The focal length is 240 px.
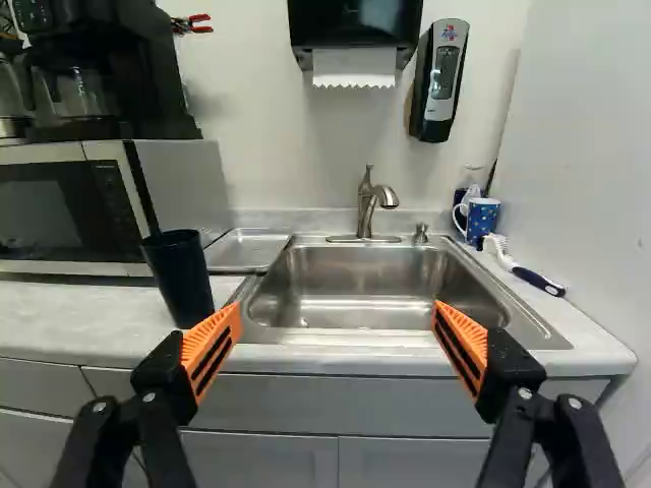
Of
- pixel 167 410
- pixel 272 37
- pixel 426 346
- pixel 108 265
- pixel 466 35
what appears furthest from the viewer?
pixel 272 37

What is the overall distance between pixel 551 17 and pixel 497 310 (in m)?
0.708

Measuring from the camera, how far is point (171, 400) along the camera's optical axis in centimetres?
10.9

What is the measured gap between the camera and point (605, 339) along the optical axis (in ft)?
1.438

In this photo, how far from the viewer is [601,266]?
46.0cm

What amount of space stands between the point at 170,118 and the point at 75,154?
23.1 cm

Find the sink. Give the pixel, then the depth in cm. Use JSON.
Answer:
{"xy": [356, 291], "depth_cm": 85.7}

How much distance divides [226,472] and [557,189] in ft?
3.279

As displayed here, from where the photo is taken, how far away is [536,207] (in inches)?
24.56

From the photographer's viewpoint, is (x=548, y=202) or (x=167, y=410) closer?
(x=167, y=410)

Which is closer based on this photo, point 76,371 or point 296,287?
point 76,371

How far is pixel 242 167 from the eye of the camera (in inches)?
34.39

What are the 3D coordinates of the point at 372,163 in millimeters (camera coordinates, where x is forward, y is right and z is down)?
(854, 134, -320)

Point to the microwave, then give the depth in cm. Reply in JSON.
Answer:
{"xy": [62, 208], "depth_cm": 50.9}

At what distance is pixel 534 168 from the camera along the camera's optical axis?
2.064 ft

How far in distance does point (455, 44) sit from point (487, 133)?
0.298 metres

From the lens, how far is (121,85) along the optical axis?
0.555m

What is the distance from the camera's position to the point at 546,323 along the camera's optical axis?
1.577 ft

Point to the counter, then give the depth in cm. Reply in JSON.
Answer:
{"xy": [62, 315], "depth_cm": 48.9}

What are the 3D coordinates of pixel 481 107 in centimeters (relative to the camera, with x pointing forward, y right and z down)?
(76.9, 47.0, -47.1)
